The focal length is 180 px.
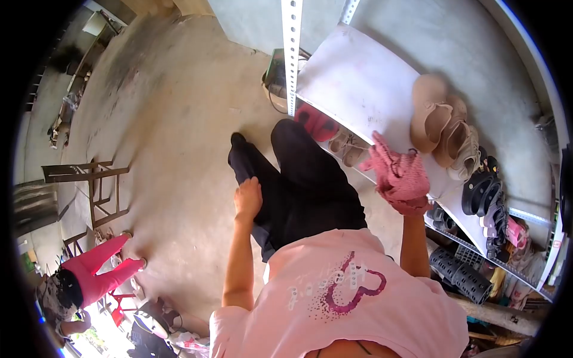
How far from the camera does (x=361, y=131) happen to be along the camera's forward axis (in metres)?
0.415

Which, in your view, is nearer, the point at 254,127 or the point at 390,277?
the point at 390,277

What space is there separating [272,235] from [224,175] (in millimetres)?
757

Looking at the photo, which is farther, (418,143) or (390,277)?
(418,143)

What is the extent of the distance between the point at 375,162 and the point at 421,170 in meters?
0.115

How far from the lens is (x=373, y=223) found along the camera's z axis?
46.77 inches

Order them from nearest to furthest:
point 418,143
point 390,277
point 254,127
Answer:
point 390,277, point 418,143, point 254,127

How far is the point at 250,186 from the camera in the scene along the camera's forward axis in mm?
516

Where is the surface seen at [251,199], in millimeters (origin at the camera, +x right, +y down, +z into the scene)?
(-115, 25, 489)

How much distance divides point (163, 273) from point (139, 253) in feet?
1.051

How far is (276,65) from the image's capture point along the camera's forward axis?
0.794 meters

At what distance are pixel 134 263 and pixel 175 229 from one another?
78.3cm

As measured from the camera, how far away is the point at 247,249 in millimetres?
422

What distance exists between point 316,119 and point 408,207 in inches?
24.54

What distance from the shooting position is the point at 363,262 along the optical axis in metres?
0.255

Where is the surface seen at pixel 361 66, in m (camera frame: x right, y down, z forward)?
(0.177, -0.329, 0.383)

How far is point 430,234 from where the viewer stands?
1.091 m

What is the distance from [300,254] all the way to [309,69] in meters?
0.428

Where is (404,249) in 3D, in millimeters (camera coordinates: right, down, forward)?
(261, 139, 364)

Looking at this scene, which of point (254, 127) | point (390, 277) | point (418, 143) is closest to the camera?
point (390, 277)

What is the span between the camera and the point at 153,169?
1089 millimetres

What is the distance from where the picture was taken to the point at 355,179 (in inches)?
43.53

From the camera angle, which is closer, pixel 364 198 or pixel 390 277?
pixel 390 277
